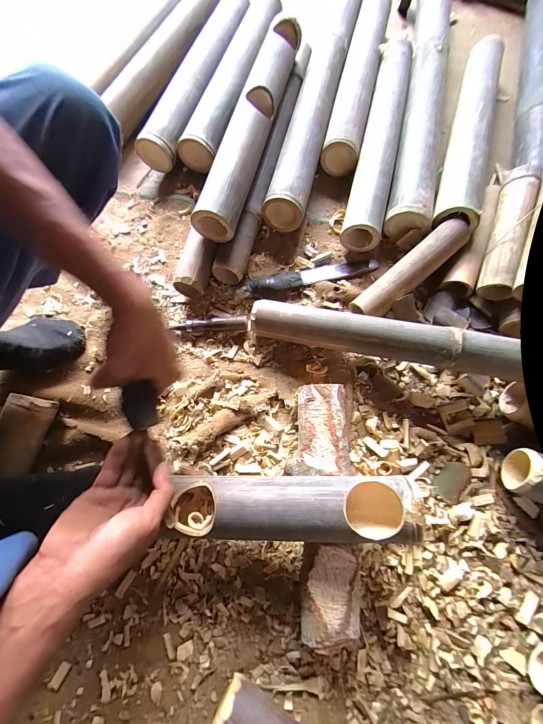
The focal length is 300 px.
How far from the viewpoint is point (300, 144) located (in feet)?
1.86

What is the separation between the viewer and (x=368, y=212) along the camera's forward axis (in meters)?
0.52

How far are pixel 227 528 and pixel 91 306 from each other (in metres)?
0.47

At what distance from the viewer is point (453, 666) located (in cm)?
38.3

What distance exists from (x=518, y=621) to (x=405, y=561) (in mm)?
156

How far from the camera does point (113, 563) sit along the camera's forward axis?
248mm

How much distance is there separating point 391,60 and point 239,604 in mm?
1066

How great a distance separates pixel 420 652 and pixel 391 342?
1.365 ft

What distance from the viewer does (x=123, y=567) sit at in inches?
9.93

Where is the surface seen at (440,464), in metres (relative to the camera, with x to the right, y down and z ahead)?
(0.260, 0.158, 0.457)

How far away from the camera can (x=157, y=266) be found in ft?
1.94

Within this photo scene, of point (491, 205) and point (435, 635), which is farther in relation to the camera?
point (491, 205)

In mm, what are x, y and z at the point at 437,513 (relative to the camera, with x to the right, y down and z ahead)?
(243, 221, 433)

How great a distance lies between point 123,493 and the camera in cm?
31.8

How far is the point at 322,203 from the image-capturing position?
0.64 meters

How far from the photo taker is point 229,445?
48.1 cm

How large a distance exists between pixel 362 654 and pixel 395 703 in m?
0.06

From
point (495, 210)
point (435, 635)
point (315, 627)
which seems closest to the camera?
point (315, 627)

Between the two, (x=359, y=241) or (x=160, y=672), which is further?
(x=359, y=241)

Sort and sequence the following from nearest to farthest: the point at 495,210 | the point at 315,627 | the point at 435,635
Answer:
1. the point at 315,627
2. the point at 435,635
3. the point at 495,210

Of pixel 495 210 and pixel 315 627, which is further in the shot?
pixel 495 210

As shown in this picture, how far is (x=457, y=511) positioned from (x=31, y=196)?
61.2 cm

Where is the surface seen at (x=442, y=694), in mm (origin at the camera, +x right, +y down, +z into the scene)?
(217, 422, 376)
